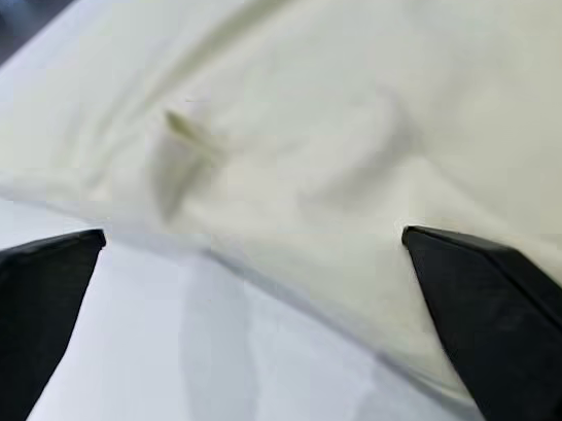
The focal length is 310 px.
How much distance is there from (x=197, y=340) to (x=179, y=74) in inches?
7.52

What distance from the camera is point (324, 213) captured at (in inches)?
4.62

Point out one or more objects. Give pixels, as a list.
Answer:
- cloth (359,125)

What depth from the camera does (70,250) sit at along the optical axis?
8.4 centimetres

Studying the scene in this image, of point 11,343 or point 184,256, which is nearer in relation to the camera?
point 11,343

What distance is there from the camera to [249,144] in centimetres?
15.6

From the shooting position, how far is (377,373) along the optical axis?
93mm

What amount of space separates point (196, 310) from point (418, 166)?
105mm

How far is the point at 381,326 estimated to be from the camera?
0.095m

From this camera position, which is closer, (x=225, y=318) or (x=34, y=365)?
(x=34, y=365)

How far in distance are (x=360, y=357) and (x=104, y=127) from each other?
0.744ft

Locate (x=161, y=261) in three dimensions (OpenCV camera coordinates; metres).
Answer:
(-0.055, 0.024, 0.142)

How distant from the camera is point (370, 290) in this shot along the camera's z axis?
0.099 meters

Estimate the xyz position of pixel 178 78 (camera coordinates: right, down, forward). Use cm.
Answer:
(-7.3, -9.4, 23.0)

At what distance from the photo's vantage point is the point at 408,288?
3.73 inches

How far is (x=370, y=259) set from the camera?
0.336 feet

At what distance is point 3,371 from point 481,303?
9.7cm

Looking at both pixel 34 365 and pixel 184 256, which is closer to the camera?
pixel 34 365
